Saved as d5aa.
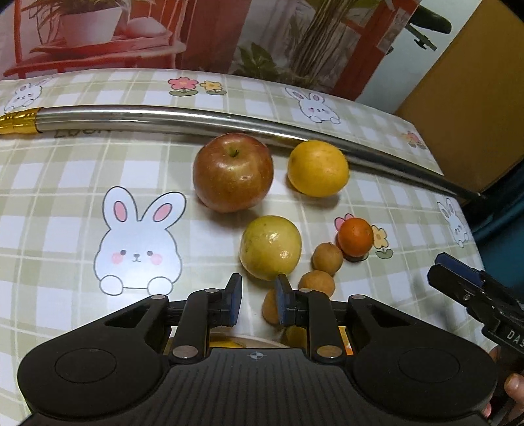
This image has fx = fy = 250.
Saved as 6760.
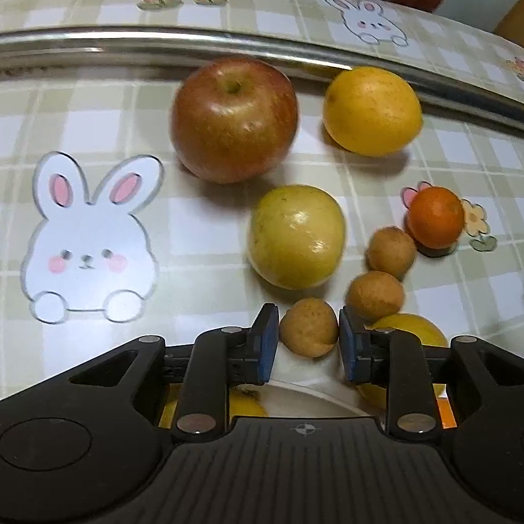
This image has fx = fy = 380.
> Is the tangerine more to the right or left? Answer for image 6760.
Right
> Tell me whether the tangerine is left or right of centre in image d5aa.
Right
